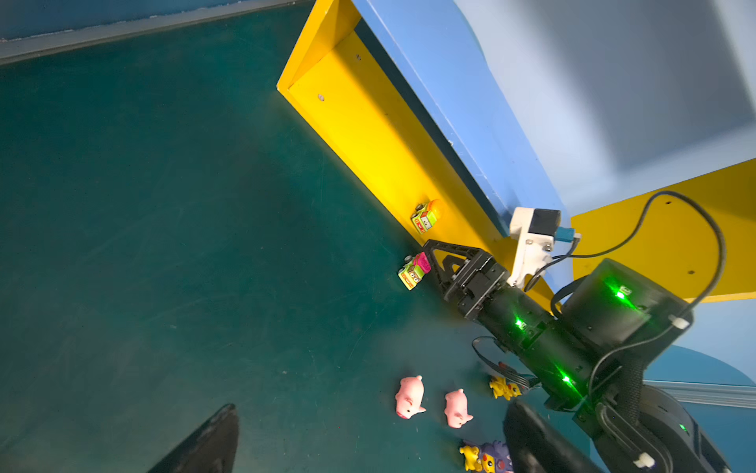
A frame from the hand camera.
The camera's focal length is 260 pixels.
Q: With the gripper not moving, is it right or left that the pig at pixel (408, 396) must go in the image to align with it? Return JSON.
A: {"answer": "left"}
Q: If the small yellow toy at pixel (468, 450) marks the destination, how far should the pig at pixel (408, 396) travel left/right, up/down and forward/back as the camera sees it? In centimeters, please. Positive means left and down and forward. Return JSON.
A: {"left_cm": -9.6, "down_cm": 10.2, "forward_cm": 6.0}
